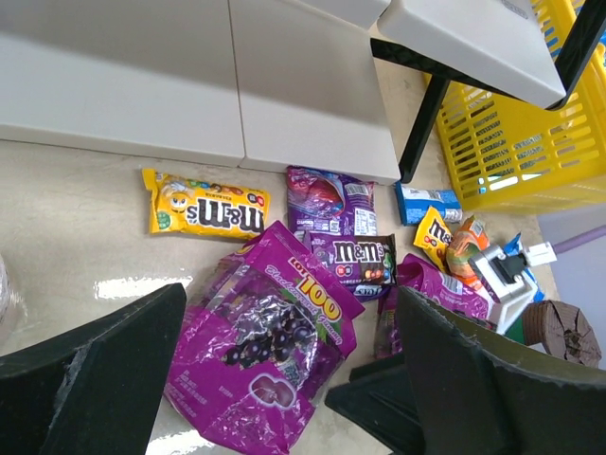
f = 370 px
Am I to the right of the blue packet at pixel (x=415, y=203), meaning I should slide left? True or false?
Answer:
False
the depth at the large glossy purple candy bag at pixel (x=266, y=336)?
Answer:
28.6 centimetres
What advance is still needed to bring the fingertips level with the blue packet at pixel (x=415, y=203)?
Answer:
29.2 centimetres
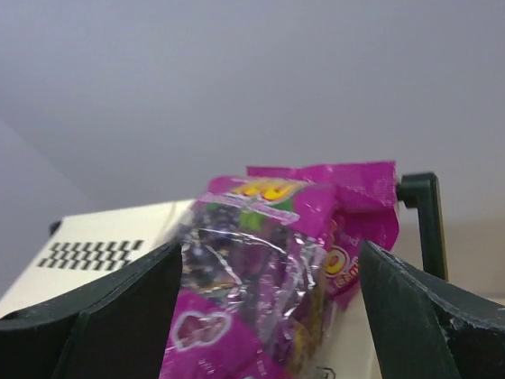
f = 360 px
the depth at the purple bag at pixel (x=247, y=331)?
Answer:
15.2 centimetres
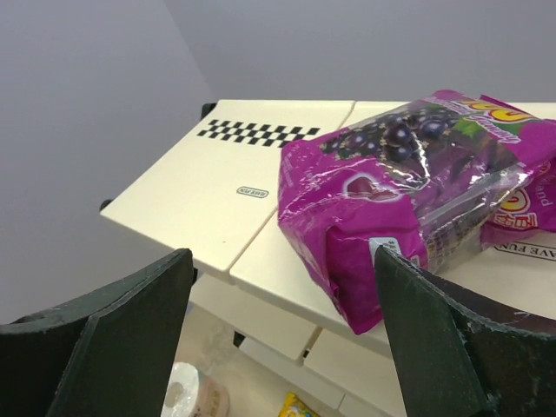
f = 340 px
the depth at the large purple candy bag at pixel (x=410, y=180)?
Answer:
17.2 centimetres
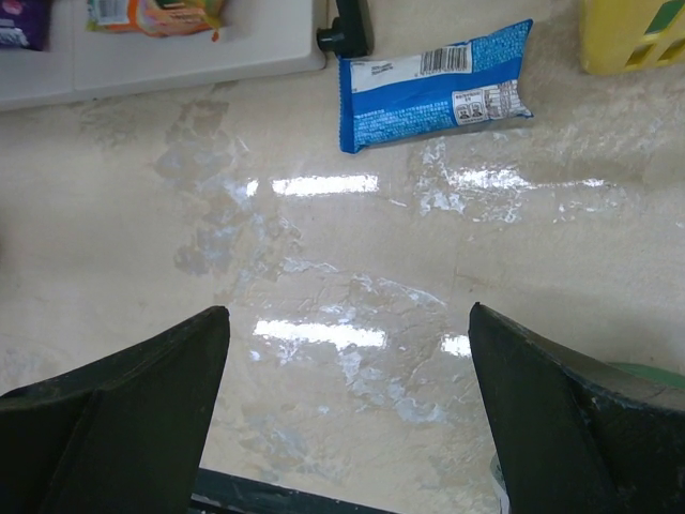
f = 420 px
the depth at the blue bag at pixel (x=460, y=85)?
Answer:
24.3 centimetres
